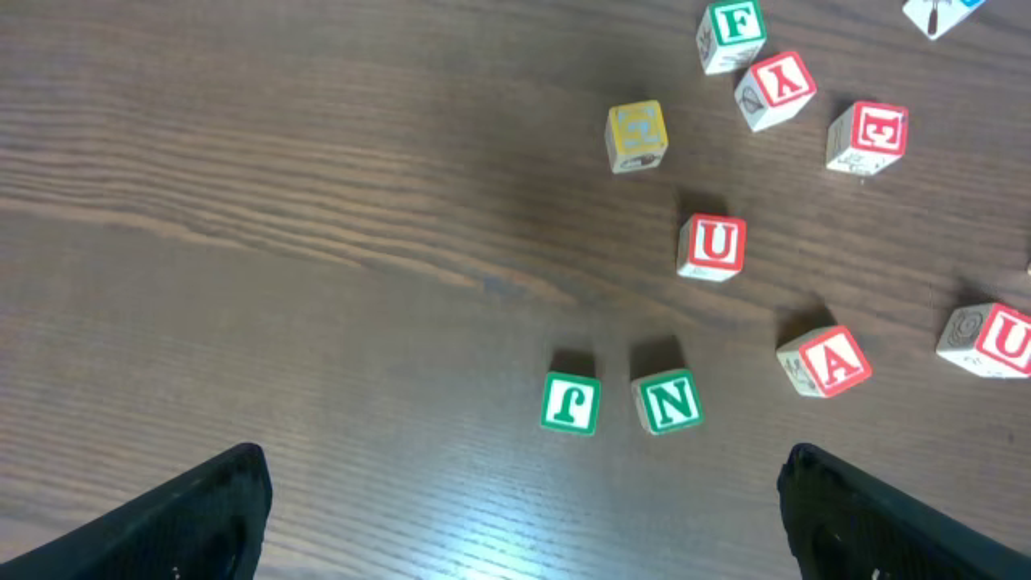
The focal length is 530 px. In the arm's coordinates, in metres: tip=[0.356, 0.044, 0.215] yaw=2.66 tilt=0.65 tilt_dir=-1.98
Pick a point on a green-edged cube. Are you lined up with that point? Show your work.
Green-edged cube: at (571, 405)
Going straight down, the gripper lands at: (535, 418)
Gap right in the picture ≈ 0.020 m
Gap up in the picture ≈ 0.008 m
Picture right, in the arm's axes = (cos(yaw), sin(yaw)) = (cos(2.66), sin(2.66)) = (-0.886, 0.463)
Picture up, in the arm's axes = (-sin(yaw), cos(yaw)) = (-0.463, -0.886)
Move = gap right × picture right + gap up × picture up = 0.020 × (-0.886, 0.463) + 0.008 × (-0.463, -0.886) = (-0.021, 0.002) m
New position = tip + move = (0.356, 0.044) + (-0.021, 0.002) = (0.335, 0.046) m
Distance to move = √((-0.021)² + 0.002²) = 0.021 m
Lined up (within 0.02 m)? 0.021 ≥ 0.02, so no
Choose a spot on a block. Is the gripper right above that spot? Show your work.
Block: at (986, 337)
Going straight down, the gripper lands at: (535, 418)
Gap right in the picture ≈ 0.242 m
Gap up in the picture ≈ 0.046 m
Picture right, in the arm's axes = (cos(yaw), sin(yaw)) = (cos(2.66), sin(2.66)) = (-0.886, 0.463)
Picture up, in the arm's axes = (-sin(yaw), cos(yaw)) = (-0.463, -0.886)
Move = gap right × picture right + gap up × picture up = 0.242 × (-0.886, 0.463) + 0.046 × (-0.463, -0.886) = (-0.236, 0.071) m
New position = tip + move = (0.356, 0.044) + (-0.236, 0.071) = (0.120, 0.115) m
Distance to move = √((-0.236)² + 0.071²) = 0.246 m
Lined up (within 0.02 m)? 0.246 ≥ 0.02, so no
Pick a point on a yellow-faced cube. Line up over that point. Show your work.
Yellow-faced cube: at (635, 129)
Going straight down, the gripper lands at: (535, 418)
Gap right in the picture ≈ 0.060 m
Gap up in the picture ≈ 0.169 m
Picture right, in the arm's axes = (cos(yaw), sin(yaw)) = (cos(2.66), sin(2.66)) = (-0.886, 0.463)
Picture up, in the arm's axes = (-sin(yaw), cos(yaw)) = (-0.463, -0.886)
Move = gap right × picture right + gap up × picture up = 0.060 × (-0.886, 0.463) + 0.169 × (-0.463, -0.886) = (-0.131, -0.122) m
New position = tip + move = (0.356, 0.044) + (-0.131, -0.122) = (0.225, -0.078) m
Distance to move = √((-0.131)² + (-0.122)²) = 0.179 m
Lined up before the move (within 0.02 m)? 0.179 ≥ 0.02, so no
